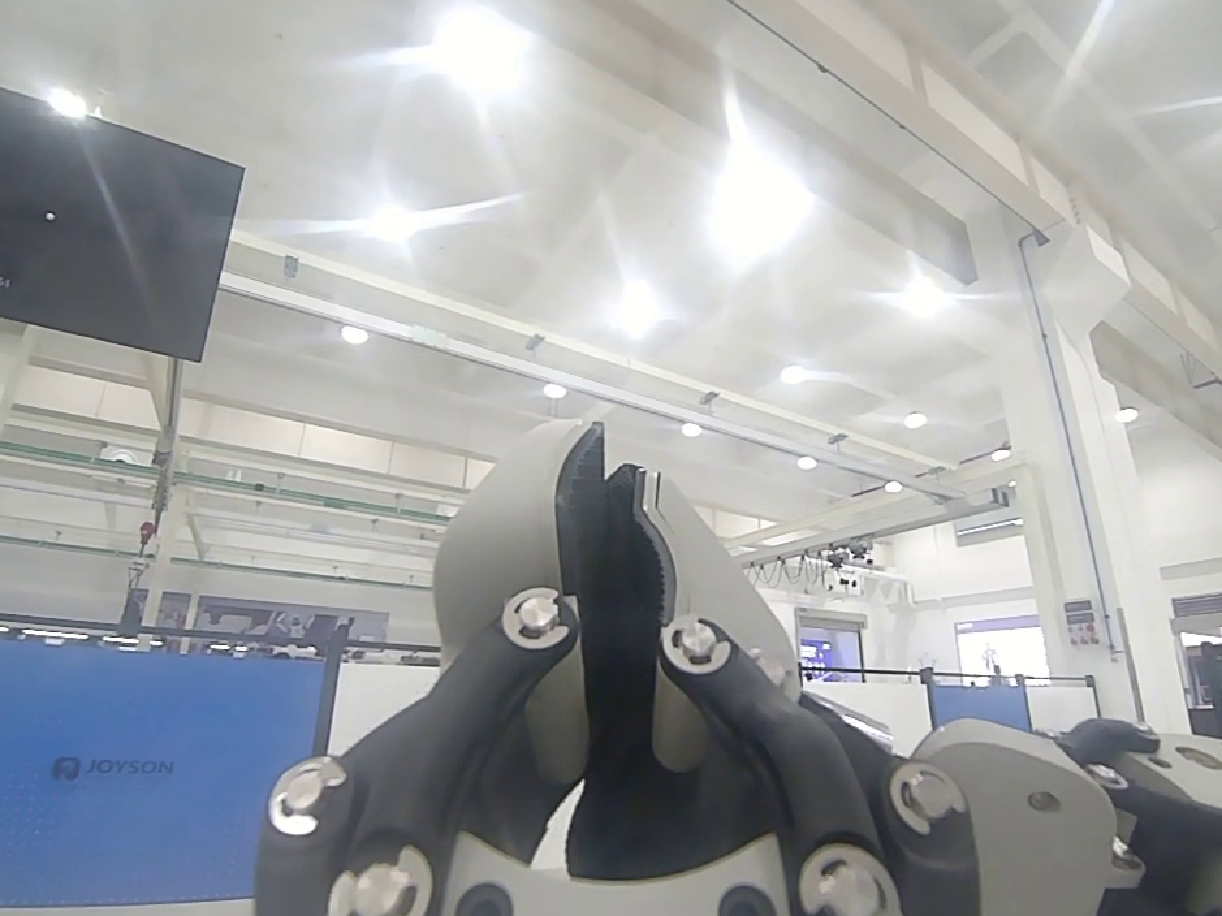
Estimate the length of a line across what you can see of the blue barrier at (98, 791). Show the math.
Real size ≈ 94.6 cm
Edges: (89, 905), (110, 649)
Size in pixels = √((110 - 89)² + (905 - 649)²) = 257 px
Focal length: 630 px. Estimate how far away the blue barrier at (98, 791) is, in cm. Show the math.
Distance from the camera = focal length × real size / size in pixels = 630 × 94.6 / 257 = 231.9 cm
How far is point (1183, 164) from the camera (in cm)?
513.6
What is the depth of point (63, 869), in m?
2.131
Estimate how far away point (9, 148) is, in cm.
202.8
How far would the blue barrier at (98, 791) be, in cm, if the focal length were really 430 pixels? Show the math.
Distance from the camera = focal length × real size / size in pixels = 430 × 94.6 / 257 = 158.3 cm
